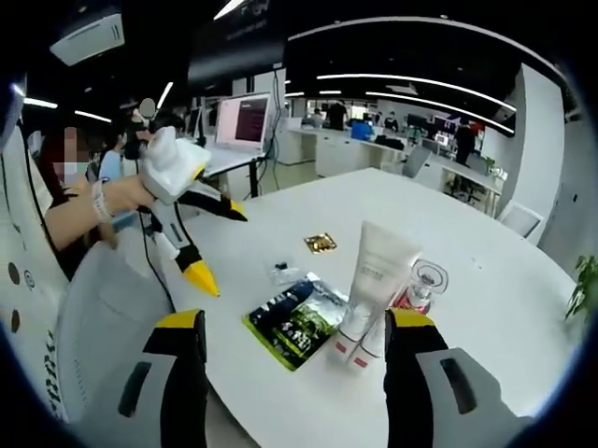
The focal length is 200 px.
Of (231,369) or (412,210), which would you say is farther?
(412,210)

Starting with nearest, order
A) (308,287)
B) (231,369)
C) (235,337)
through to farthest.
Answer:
1. (231,369)
2. (235,337)
3. (308,287)

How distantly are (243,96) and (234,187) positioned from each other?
1.451 meters

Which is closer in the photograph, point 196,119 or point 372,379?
point 372,379

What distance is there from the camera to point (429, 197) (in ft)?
2.548

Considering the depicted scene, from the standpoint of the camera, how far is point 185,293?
310mm

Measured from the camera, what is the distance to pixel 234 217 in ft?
1.086

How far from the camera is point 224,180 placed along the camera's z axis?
6.414 feet

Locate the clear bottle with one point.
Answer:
[421, 285]

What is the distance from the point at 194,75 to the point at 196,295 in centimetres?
95.3

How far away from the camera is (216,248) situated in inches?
16.99

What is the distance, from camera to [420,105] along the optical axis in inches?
141.10

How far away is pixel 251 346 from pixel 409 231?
50.3 cm

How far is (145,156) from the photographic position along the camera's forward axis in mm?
165

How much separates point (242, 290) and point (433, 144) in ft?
13.026

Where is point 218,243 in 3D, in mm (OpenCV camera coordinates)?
(-187, 43, 450)

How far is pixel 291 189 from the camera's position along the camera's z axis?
0.760 metres

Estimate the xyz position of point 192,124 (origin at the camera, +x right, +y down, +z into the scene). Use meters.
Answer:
(-0.723, -0.709, 1.126)
